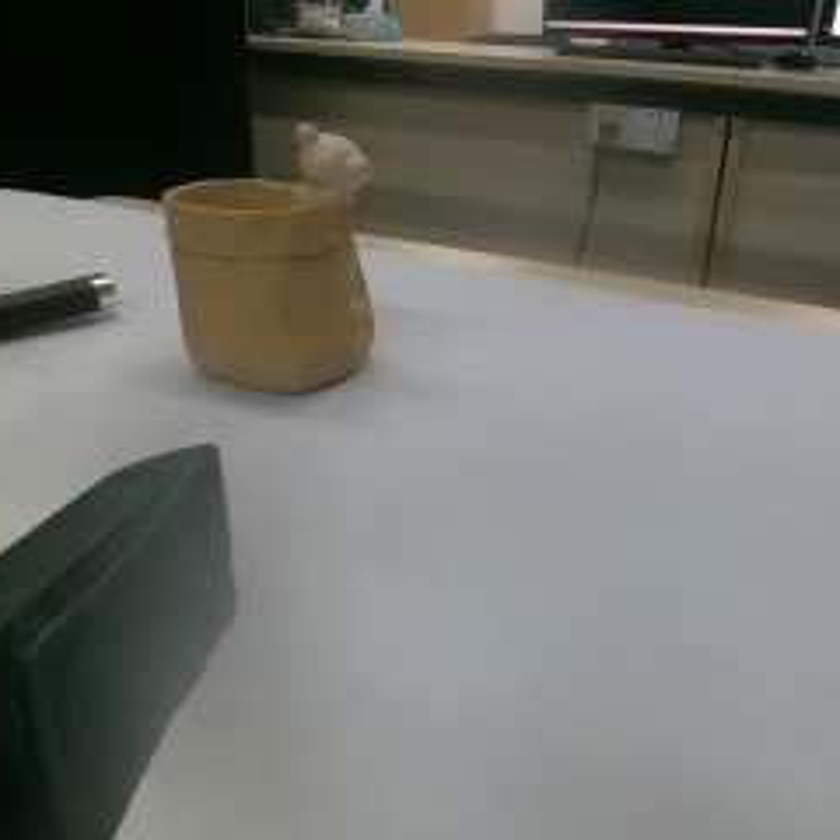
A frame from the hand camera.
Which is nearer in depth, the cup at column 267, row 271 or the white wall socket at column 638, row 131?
The cup
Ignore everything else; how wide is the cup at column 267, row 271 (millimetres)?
74 mm
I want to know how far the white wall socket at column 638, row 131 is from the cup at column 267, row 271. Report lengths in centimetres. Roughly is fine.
125 cm
